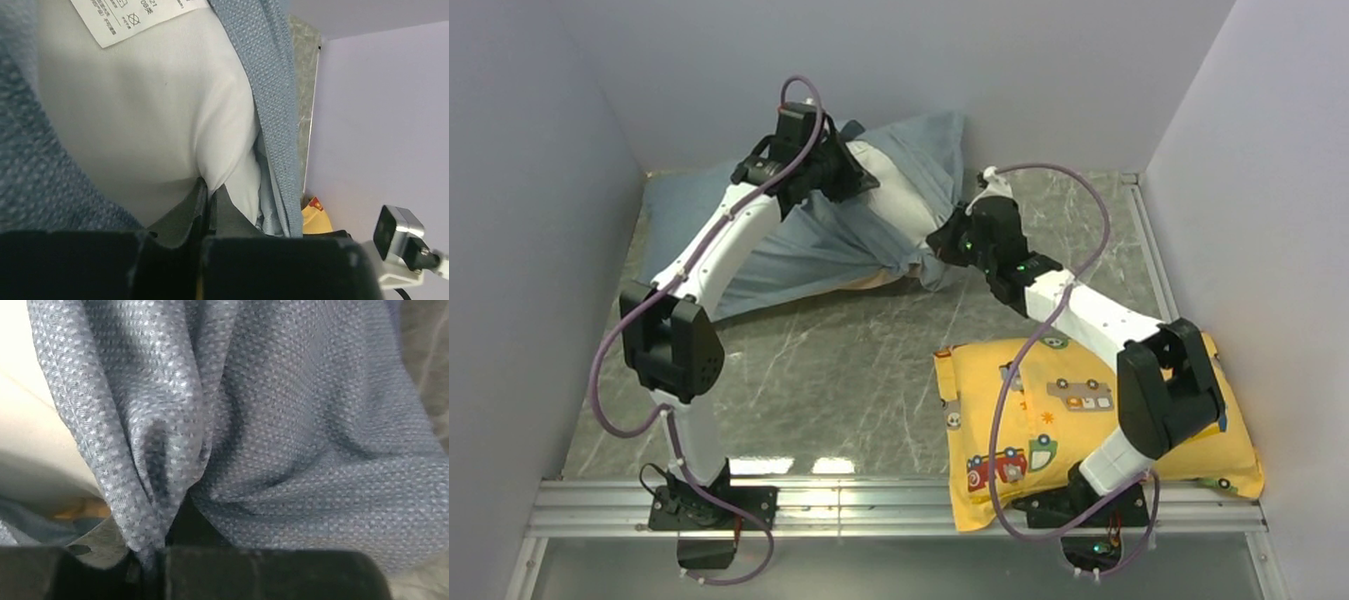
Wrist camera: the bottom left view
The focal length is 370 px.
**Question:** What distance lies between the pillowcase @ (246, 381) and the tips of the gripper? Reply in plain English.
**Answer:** The gap between the jaw tips and the pillowcase @ (246, 381) is about 5.1 centimeters.

